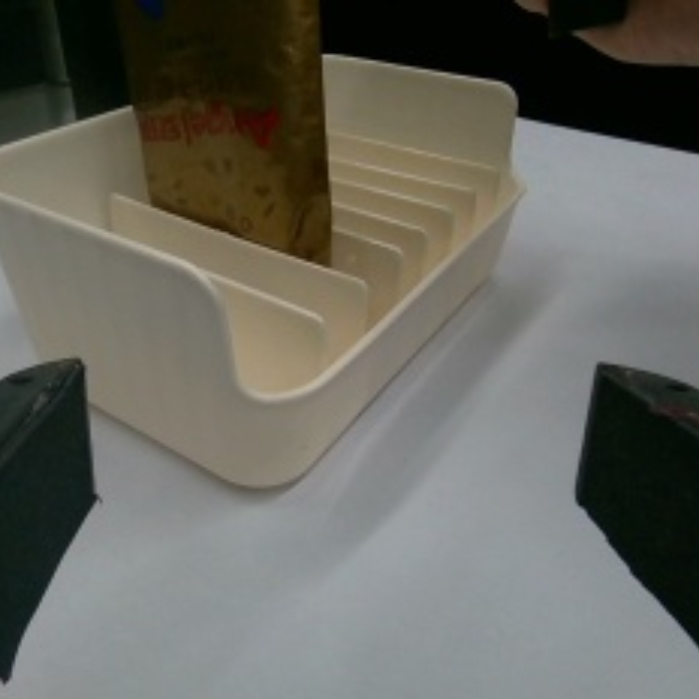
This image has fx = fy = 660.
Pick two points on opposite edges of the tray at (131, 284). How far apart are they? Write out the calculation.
Real span ≈ 21.5 cm
Opposite edges: (34, 340), (510, 217)
Span in the image = sqrt((510 - 34)^2 + (340 - 217)^2) = 492 px
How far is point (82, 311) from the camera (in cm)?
22.0
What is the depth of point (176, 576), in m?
0.202
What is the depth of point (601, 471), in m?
0.092
